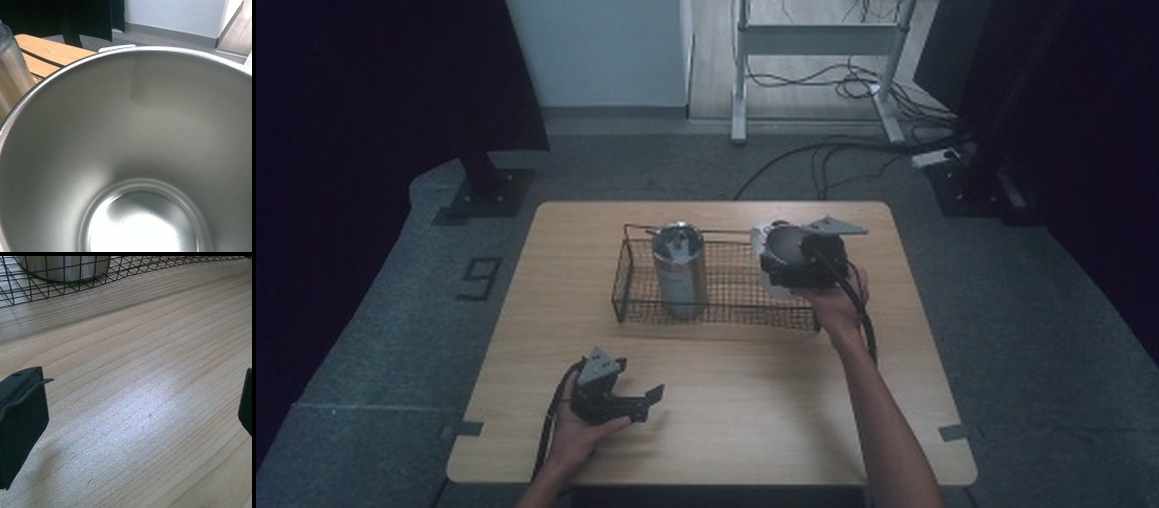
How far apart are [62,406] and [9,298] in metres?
0.106

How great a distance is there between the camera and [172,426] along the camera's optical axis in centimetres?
13.4

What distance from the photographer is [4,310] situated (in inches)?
6.61

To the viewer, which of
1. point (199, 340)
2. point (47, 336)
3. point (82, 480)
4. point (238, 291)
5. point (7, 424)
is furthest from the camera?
point (238, 291)

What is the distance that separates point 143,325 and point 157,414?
3.18 inches

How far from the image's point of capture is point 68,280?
19.5 centimetres

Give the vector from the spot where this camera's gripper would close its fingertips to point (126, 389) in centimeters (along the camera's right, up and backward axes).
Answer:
(-1.1, 0.1, -3.2)

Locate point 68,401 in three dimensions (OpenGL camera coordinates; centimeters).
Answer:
(-3.3, -1.1, -13.3)

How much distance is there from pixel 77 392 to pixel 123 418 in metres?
0.032

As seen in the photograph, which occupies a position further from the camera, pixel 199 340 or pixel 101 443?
pixel 199 340

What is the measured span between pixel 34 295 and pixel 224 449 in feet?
0.586

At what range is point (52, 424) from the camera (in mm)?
123

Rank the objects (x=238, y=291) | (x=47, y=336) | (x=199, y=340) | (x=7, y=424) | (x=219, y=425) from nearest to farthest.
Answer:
(x=7, y=424), (x=219, y=425), (x=47, y=336), (x=199, y=340), (x=238, y=291)

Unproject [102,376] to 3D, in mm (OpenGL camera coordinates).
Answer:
(-15, 4, -147)

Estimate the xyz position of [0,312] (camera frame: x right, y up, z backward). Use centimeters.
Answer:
(-9.2, 5.1, -16.6)

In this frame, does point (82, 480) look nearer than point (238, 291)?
Yes

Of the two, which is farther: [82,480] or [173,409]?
[173,409]

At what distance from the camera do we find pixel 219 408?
0.147 metres

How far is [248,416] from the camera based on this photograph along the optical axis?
9.3 cm

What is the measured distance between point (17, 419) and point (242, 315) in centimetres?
22.3

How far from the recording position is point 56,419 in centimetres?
12.5

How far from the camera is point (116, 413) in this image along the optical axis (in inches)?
5.25

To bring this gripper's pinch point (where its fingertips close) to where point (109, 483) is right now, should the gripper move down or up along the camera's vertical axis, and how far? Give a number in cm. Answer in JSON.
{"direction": "down", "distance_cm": 4.3}

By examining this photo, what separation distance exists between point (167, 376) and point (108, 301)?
87 millimetres

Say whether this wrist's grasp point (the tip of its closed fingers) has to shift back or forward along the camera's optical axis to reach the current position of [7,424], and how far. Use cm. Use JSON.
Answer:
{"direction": "back", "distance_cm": 4.5}

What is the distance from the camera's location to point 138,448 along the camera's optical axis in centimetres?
12.3

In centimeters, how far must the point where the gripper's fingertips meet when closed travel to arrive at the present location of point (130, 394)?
3.2
